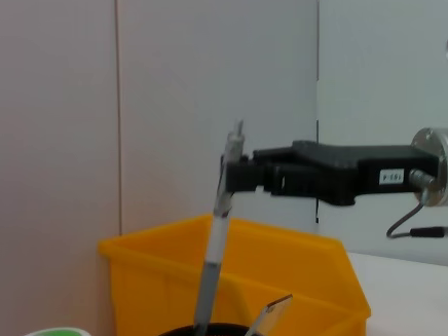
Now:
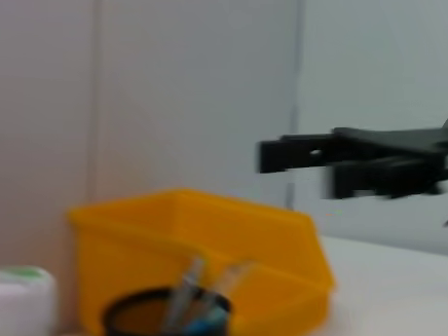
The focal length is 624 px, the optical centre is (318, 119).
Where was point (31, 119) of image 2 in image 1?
[60, 155]
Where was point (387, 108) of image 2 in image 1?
[413, 123]
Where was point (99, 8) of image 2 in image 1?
[123, 40]
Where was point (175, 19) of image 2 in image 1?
[198, 45]
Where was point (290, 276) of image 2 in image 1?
[324, 304]
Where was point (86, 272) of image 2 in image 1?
[120, 306]
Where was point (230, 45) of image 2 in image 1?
[253, 68]
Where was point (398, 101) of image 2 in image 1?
[424, 115]
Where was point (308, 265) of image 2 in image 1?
[342, 292]
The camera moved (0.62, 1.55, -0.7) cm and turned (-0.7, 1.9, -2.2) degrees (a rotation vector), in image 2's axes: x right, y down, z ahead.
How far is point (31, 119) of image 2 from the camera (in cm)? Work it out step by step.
Same point in image 1: (60, 155)
Lens distortion: small
Corrected for the turn = (60, 155) rotated by (0.7, -1.9, 2.2) degrees = (35, 137)
Disparity in y = 137 - 119 = 18 px
Pixels from centre = 137 - 119 = 18 px
Depth = (focal length * move down - pixels from centre * move ahead) / disparity = (624 * 1.55 - 18 * (-0.7)) / 18 = (967.2 - (-12.6)) / 18 = 979.8 / 18 = 54.4 cm
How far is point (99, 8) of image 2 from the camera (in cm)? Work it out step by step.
Same point in image 1: (123, 40)
Lens distortion: small
Corrected for the turn = (123, 40) rotated by (0.7, -1.9, 2.2) degrees = (103, 23)
Disparity in y = 23 - 8 = 15 px
Pixels from centre = 23 - 119 = -96 px
Depth = (focal length * move down - pixels from centre * move ahead) / disparity = (624 * 1.55 - (-96) * (-0.7)) / 15 = (967.2 - 67.2) / 15 = 900 / 15 = 60.0 cm
